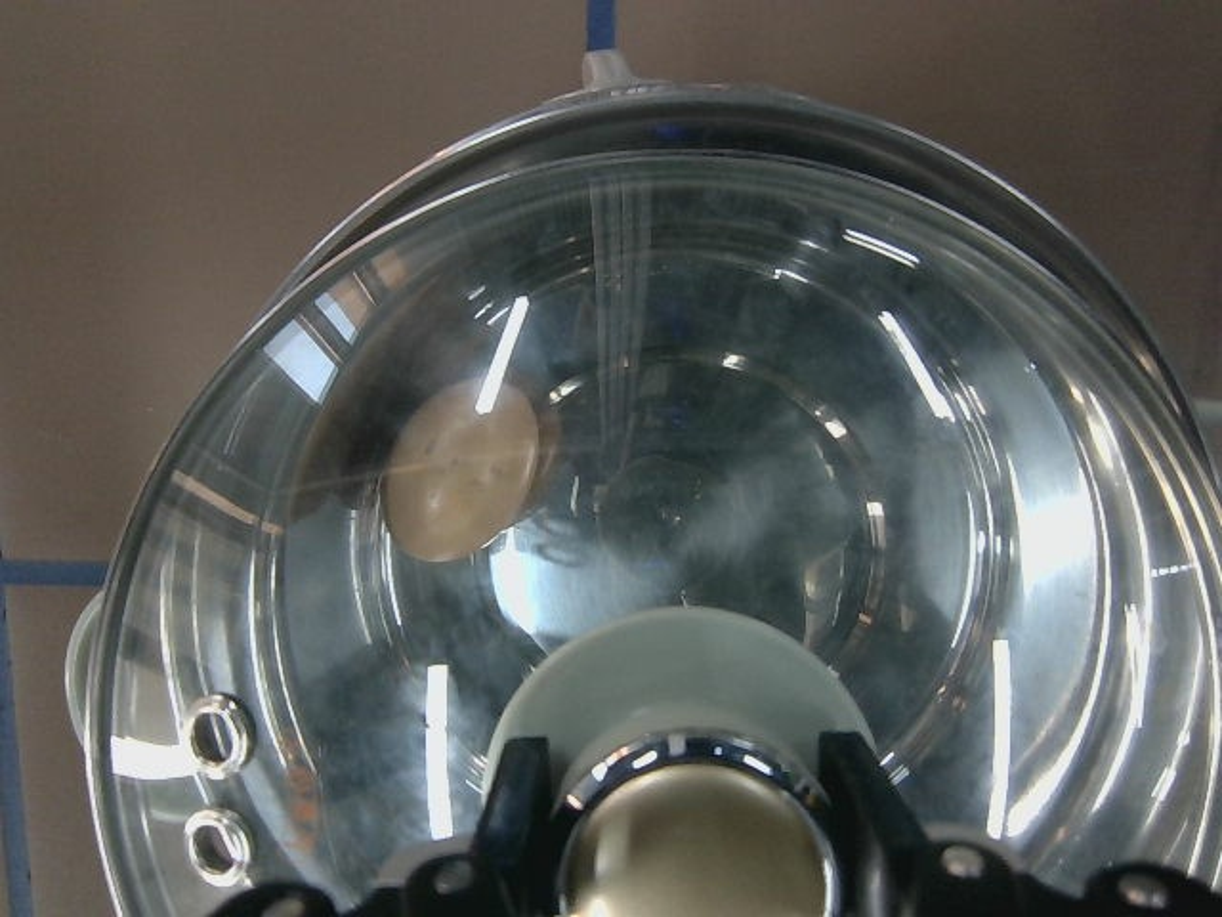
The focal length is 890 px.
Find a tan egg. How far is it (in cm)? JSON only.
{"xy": [461, 469], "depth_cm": 25.8}
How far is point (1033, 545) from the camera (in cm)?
23.8
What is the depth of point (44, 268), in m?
0.332
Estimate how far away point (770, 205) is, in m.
0.203
